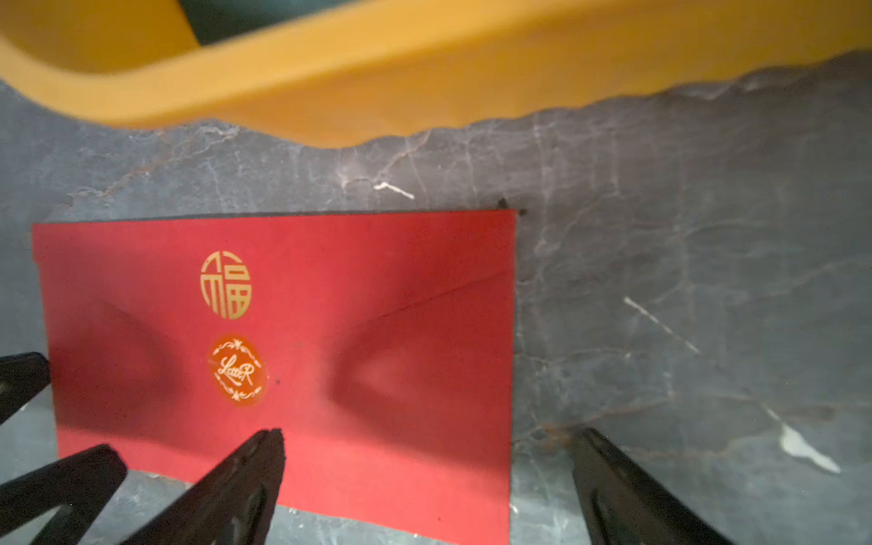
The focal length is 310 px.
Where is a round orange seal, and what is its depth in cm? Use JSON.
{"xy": [237, 366], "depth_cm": 12.5}
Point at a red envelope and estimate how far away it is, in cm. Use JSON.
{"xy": [331, 328], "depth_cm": 11.3}
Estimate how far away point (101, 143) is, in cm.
13.2
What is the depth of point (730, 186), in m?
0.08
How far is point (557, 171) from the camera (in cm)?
9.0
